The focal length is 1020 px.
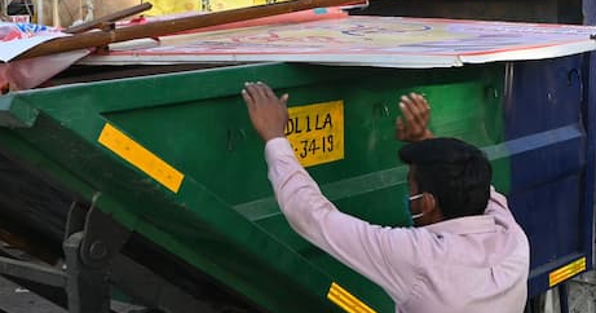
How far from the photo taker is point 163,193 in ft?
8.50

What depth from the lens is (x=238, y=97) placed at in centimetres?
282

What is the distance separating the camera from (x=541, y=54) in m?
2.99

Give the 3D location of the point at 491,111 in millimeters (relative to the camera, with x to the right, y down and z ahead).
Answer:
(703, -162, 3642)

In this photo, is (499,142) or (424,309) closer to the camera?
(424,309)

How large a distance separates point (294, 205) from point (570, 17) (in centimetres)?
236

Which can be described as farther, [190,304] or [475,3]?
[475,3]

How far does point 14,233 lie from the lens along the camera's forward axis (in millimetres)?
3701

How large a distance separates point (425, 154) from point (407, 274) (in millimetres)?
307

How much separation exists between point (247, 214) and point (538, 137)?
1449mm

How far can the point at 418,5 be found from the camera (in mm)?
4985

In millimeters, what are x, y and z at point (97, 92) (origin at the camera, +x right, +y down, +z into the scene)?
(-468, -150, 2429)

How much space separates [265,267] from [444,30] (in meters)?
1.35

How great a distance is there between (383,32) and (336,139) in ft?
2.13

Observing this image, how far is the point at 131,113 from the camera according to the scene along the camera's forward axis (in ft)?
8.37

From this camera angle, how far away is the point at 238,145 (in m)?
2.85

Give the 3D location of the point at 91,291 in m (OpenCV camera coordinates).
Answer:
(-0.53, 0.35, 2.66)

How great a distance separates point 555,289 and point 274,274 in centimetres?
177

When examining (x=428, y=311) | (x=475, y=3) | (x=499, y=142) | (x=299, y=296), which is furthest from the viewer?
(x=475, y=3)

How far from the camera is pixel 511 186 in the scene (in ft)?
12.0

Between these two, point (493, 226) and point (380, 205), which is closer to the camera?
point (493, 226)

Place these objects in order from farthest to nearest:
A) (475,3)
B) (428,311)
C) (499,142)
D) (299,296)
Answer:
1. (475,3)
2. (499,142)
3. (299,296)
4. (428,311)

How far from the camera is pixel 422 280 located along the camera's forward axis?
2.52 metres
